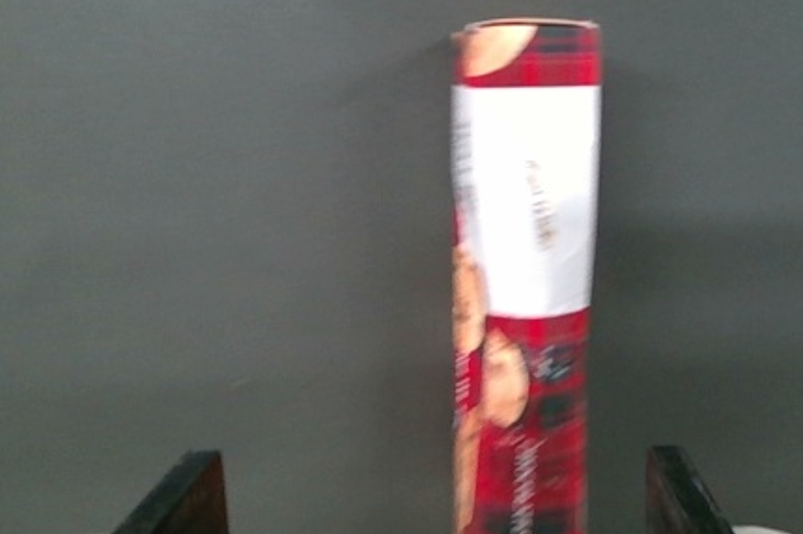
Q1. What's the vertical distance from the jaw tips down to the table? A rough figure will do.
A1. 0.16 meters

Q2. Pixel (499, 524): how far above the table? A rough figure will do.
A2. 0.09 meters

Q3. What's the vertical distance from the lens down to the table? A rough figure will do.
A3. 0.31 meters

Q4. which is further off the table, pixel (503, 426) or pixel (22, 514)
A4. pixel (503, 426)

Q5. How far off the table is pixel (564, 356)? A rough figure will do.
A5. 0.09 meters

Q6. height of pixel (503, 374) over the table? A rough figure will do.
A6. 0.09 meters

